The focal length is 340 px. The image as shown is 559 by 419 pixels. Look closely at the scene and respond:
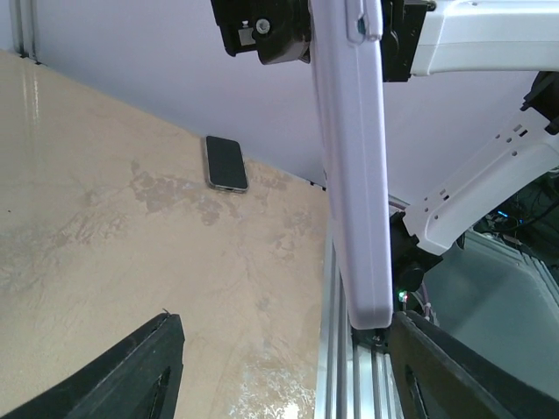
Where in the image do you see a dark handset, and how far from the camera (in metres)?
(226,164), 0.646 metres

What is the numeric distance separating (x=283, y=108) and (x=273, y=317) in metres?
0.438

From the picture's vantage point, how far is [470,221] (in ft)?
1.370

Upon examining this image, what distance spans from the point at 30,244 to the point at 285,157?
51.6 cm

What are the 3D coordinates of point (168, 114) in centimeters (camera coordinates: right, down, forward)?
(-24.2, -20.8, 74.9)

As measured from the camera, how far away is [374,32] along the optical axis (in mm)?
75

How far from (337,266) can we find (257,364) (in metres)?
0.231

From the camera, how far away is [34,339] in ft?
1.092

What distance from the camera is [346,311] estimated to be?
0.516m

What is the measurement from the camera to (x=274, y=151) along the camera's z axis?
0.775 metres

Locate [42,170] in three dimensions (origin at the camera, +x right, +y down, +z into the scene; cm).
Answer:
(-33.4, -5.5, 48.0)

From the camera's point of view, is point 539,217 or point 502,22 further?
point 539,217

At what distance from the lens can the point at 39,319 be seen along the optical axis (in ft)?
1.138

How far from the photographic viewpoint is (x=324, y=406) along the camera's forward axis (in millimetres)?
401

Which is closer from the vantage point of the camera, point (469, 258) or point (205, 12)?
point (205, 12)

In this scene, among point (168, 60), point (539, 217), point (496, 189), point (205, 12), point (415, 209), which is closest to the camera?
point (496, 189)

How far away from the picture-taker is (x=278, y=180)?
69.1cm

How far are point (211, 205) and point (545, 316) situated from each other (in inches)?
29.05
